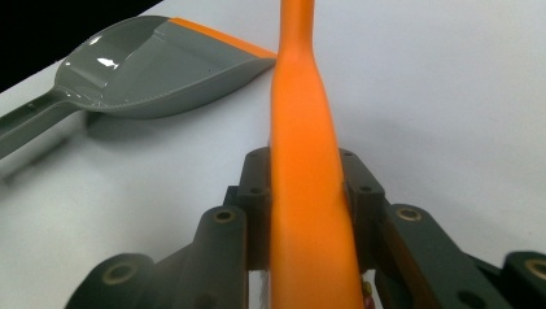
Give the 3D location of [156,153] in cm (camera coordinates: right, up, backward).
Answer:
(-8.3, 0.0, -19.9)

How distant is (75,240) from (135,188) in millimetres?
44

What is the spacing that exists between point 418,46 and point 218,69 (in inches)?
6.28

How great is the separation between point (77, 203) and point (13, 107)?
189mm

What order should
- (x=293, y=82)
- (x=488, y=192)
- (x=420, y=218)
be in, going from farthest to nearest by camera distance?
1. (x=488, y=192)
2. (x=293, y=82)
3. (x=420, y=218)

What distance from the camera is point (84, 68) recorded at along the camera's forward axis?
0.833 ft

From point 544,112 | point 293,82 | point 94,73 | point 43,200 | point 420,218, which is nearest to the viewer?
point 420,218

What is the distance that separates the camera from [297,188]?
0.263 feet

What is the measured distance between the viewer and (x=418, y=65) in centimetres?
19.6

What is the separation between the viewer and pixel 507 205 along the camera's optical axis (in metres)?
0.13

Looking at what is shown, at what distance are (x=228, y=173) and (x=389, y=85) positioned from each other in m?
0.12

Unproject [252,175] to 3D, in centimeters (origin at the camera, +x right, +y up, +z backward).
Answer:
(-0.6, -0.7, -8.8)

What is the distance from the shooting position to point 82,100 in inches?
8.55

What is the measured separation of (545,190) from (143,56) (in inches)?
12.83

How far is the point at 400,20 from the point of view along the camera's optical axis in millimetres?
236

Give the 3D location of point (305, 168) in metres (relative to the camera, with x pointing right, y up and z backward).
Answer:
(0.009, -0.004, -0.081)

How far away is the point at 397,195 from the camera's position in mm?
141

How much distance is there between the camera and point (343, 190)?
0.265 ft

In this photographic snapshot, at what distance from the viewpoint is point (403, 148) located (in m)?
0.16

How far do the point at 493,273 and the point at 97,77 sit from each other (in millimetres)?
306

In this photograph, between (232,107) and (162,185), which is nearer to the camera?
(162,185)

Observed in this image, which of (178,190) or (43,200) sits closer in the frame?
(178,190)

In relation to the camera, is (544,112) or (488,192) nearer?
(488,192)
